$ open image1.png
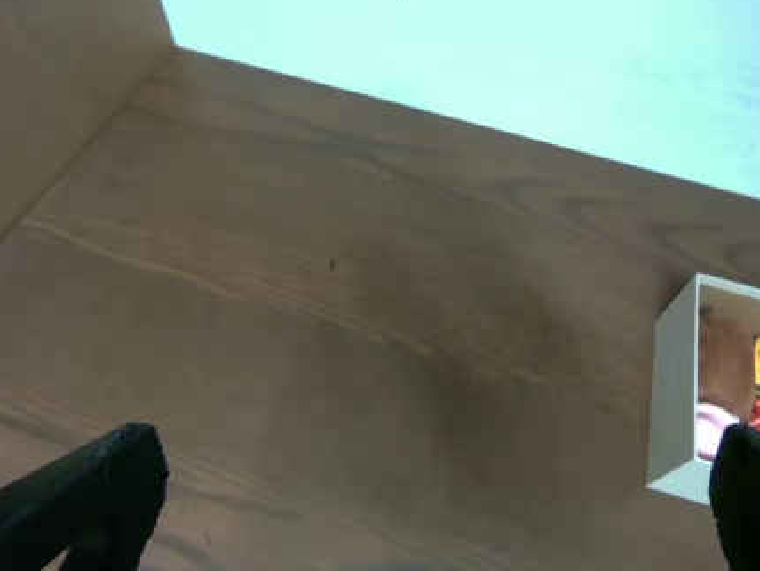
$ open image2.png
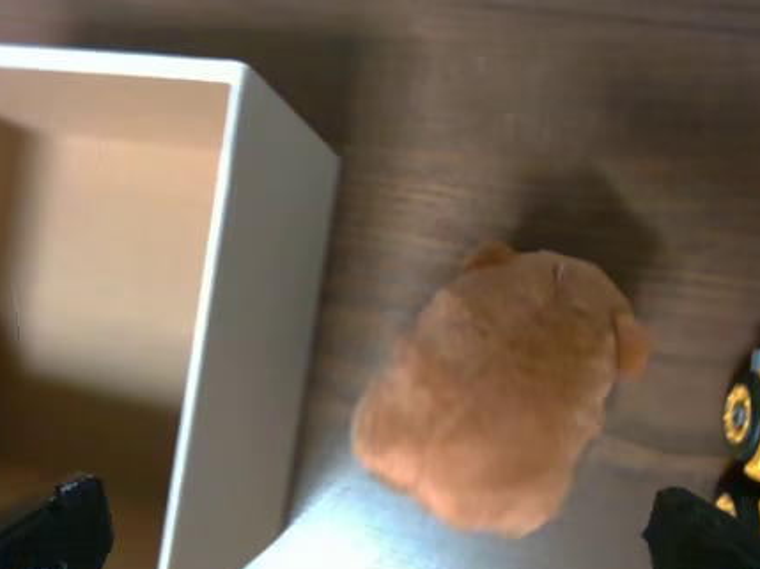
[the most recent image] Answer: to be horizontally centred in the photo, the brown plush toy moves left.
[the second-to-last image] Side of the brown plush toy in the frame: right.
